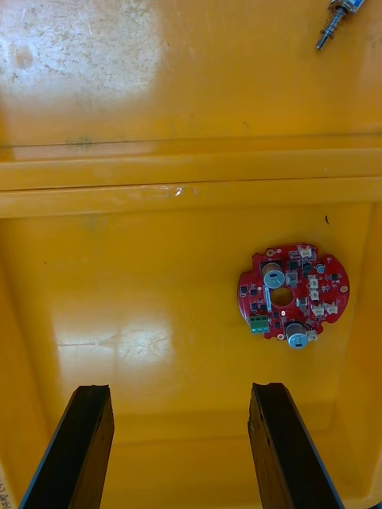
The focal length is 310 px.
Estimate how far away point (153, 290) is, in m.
0.267
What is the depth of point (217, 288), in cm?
26.8
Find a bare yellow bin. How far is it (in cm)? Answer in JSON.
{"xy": [134, 179], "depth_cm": 16.9}
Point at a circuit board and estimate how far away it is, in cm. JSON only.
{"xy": [278, 289], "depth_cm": 26.2}
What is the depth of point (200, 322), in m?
0.280
